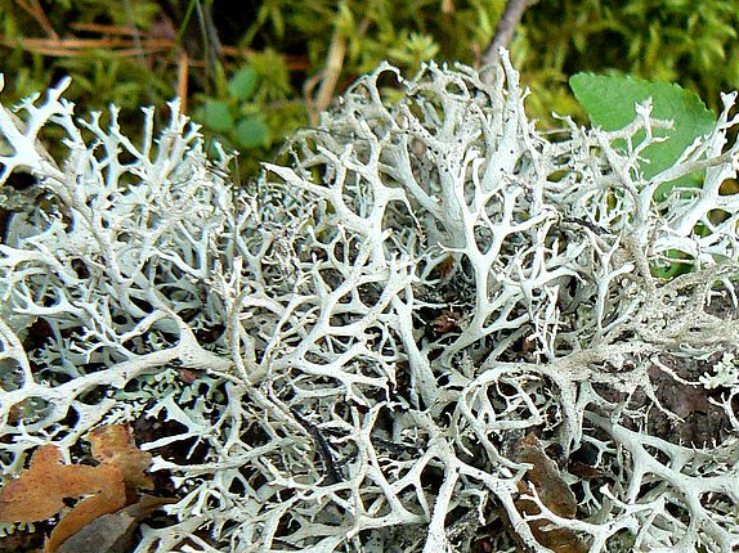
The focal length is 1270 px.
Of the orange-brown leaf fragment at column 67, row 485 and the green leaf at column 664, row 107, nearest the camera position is the orange-brown leaf fragment.
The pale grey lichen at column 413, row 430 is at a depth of 109 mm.
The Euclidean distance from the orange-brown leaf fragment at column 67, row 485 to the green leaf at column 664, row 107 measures 72 mm.
